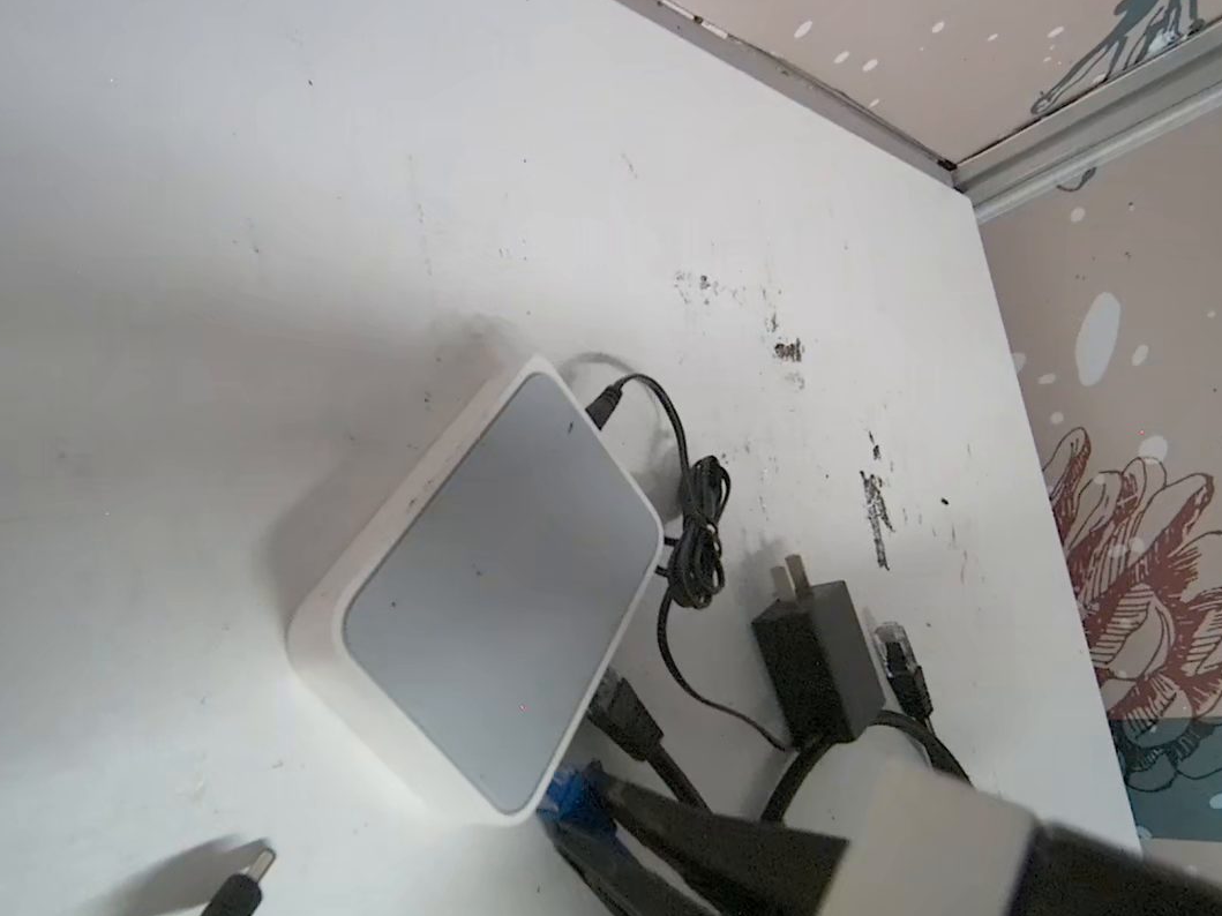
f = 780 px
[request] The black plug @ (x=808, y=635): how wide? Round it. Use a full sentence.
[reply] The physical width of the black plug @ (x=808, y=635) comes out to 4 centimeters.
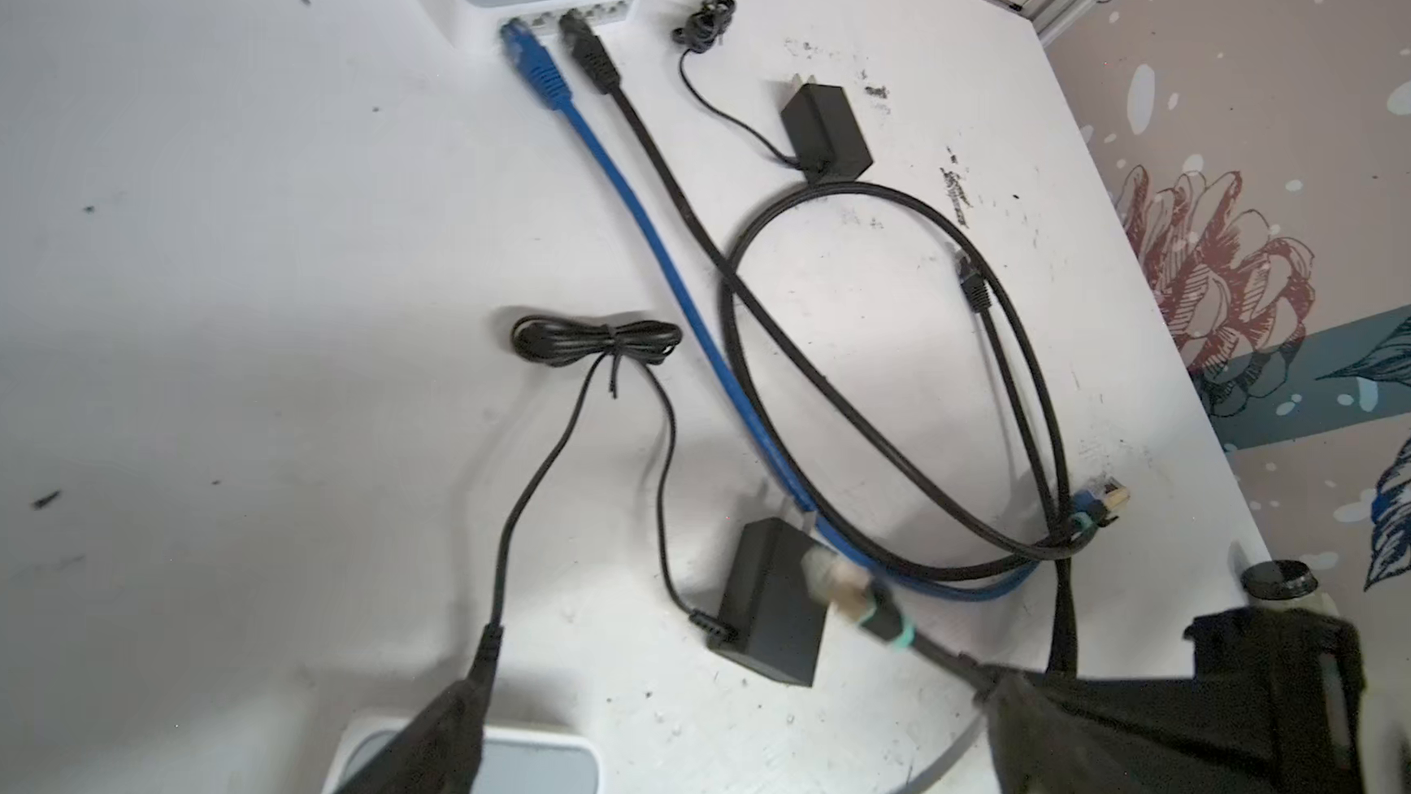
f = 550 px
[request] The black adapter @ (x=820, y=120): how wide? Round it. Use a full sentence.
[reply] The physical width of the black adapter @ (x=820, y=120) comes out to 4 centimeters.
